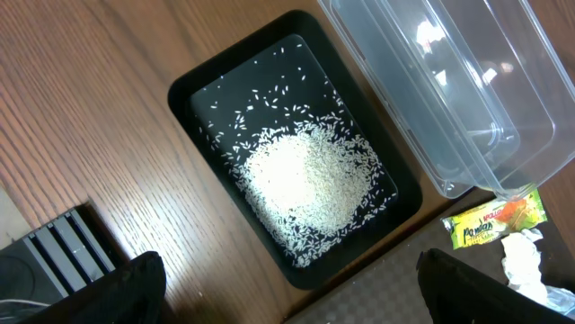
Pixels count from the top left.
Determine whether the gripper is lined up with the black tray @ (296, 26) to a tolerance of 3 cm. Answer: Nope.
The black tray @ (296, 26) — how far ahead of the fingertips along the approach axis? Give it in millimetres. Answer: Approx. 314 mm.
